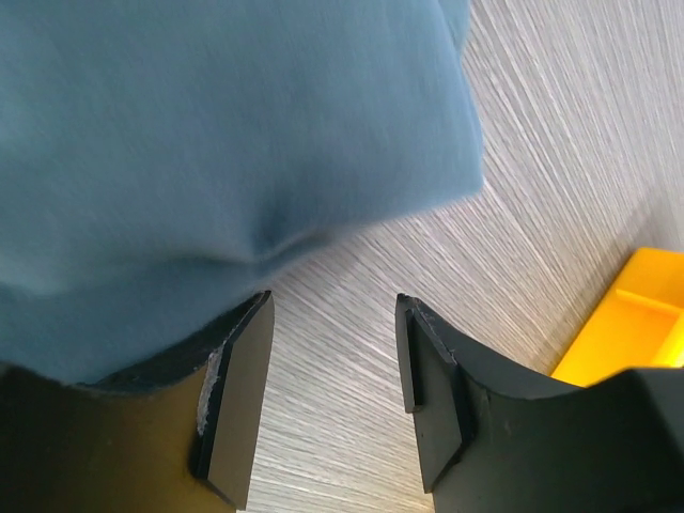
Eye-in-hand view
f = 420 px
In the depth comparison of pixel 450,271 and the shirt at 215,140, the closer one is the shirt at 215,140.
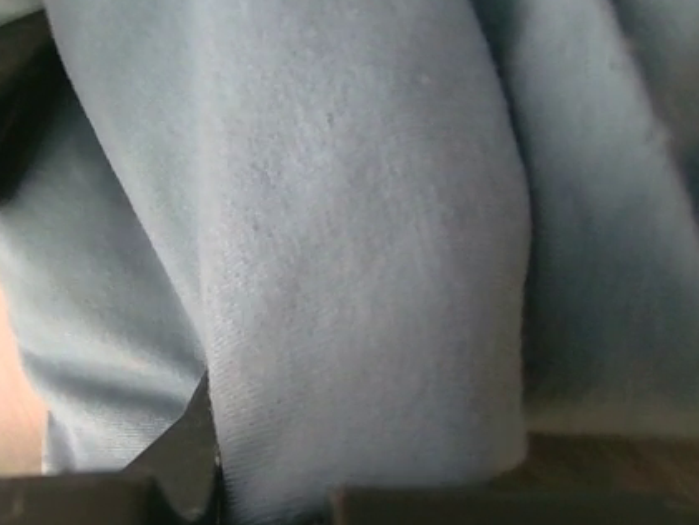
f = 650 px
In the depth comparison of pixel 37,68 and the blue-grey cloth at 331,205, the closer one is the blue-grey cloth at 331,205.
